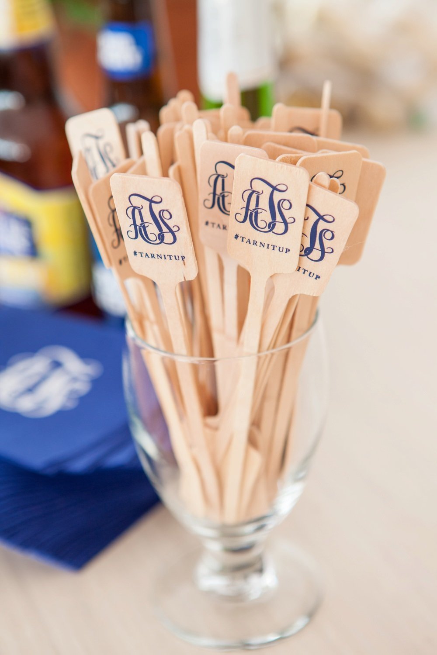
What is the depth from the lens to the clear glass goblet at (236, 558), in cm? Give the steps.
Edge pixels: (308, 333), (313, 615)
Physical span across the view ≈ 15.2 cm
Apparent span = sqrt((313 - 308)^2 + (615 - 333)^2) = 282 px
Focal length ≈ 710 px
Distance = focal length * physical span / apparent span = 710 * 15.2 / 282 = 38.3 cm
